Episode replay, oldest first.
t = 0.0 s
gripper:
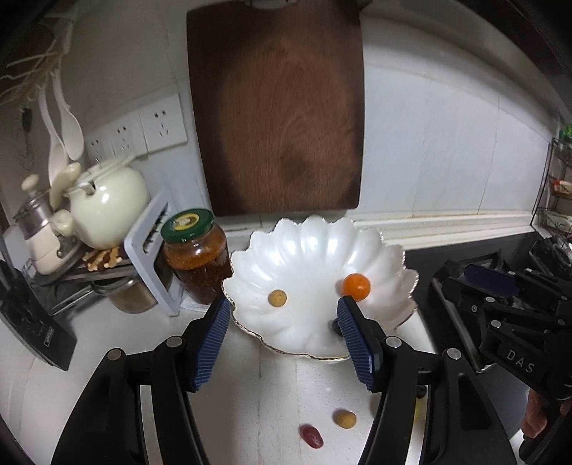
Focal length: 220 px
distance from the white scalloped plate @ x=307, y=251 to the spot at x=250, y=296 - 148 millimeters
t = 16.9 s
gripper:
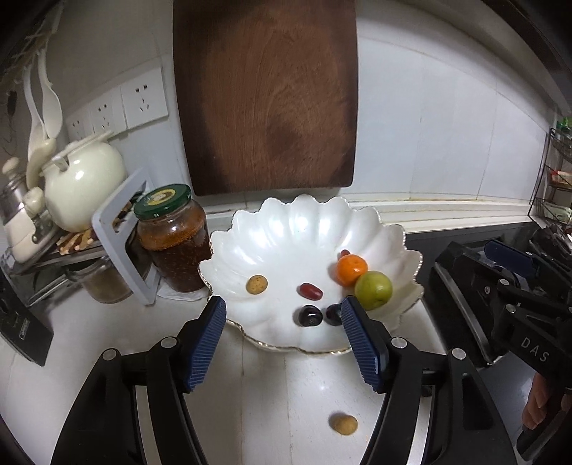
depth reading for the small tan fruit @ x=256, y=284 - 284 millimeters
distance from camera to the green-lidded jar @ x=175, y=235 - 247 millimeters
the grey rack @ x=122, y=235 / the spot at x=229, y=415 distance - 248 millimeters
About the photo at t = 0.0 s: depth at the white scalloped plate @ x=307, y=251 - 418 millimeters
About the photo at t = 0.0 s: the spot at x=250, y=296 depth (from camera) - 328 millimeters
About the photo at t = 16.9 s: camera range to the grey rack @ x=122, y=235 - 226 millimeters
